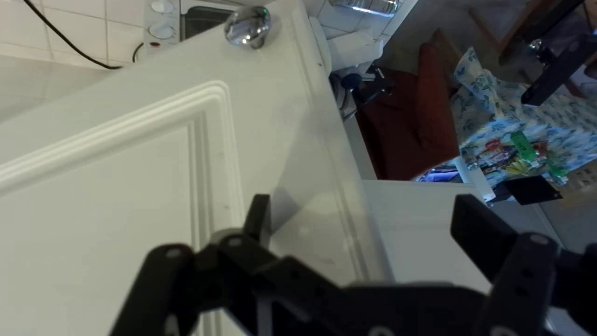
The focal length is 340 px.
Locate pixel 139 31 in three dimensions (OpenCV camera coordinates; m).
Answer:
(-0.357, -0.304, 0.763)

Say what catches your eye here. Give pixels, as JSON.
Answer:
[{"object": "shiny knob", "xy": [250, 25]}]

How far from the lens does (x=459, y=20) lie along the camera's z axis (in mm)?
1997

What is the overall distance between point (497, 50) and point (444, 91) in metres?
0.543

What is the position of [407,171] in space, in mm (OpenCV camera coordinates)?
(513, 17, 1624)

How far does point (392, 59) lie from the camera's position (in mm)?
2085

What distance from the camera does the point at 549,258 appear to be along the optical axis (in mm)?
105

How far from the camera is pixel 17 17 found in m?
0.686

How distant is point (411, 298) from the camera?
3.59 inches

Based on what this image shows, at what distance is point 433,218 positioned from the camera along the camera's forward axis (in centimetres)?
52.9

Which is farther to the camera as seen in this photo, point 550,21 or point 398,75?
point 398,75

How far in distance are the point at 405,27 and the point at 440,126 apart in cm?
74.1

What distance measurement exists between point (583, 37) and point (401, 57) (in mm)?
1525

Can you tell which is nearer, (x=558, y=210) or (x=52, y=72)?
(x=52, y=72)

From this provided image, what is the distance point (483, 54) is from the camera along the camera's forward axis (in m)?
1.936

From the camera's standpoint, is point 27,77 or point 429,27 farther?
point 429,27

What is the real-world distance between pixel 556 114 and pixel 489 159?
452mm

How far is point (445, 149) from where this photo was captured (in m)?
1.543
